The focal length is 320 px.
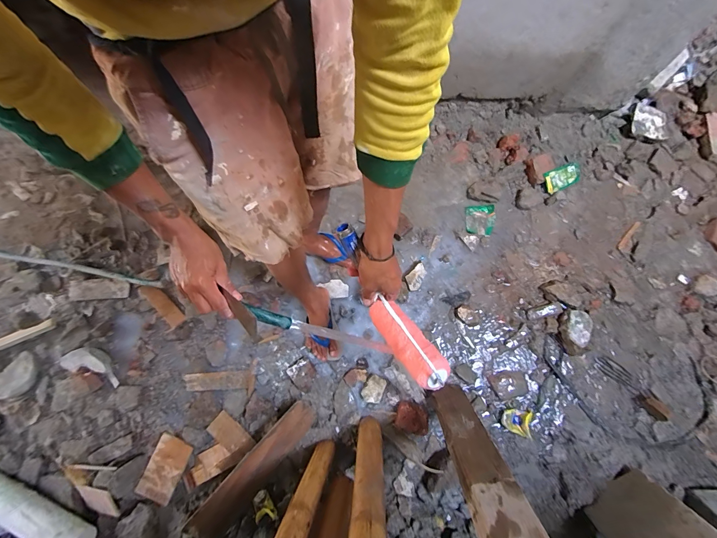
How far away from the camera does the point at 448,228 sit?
1.167 m

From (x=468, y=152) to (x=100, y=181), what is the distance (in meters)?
1.134

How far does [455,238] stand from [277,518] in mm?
1046

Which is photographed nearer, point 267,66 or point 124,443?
point 267,66

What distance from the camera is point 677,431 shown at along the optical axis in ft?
3.187

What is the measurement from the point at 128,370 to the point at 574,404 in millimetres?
1444

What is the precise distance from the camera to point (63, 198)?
4.164 feet

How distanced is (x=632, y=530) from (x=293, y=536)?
2.738 feet

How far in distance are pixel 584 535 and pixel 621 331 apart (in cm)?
61.7

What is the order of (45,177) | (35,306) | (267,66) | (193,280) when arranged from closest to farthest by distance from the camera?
1. (267,66)
2. (193,280)
3. (35,306)
4. (45,177)

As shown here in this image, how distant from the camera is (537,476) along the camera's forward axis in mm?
958

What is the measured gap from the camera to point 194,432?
1.013 metres

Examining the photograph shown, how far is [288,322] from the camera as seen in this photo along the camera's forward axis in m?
0.518

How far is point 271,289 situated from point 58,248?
2.726ft

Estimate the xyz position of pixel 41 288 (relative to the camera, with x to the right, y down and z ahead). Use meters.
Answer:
(-1.163, 0.070, 1.179)

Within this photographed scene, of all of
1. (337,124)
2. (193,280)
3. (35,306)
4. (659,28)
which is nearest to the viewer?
(193,280)

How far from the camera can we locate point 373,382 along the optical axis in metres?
1.018

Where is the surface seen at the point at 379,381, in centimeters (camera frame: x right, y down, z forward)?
(6.8, 35.6, 101.6)

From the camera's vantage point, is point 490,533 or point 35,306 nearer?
point 490,533

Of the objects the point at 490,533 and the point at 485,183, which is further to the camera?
the point at 485,183

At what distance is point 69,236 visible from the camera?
1217 millimetres

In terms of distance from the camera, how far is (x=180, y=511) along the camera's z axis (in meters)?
0.987

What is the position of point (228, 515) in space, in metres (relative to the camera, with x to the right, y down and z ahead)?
(-0.377, 0.714, 0.932)
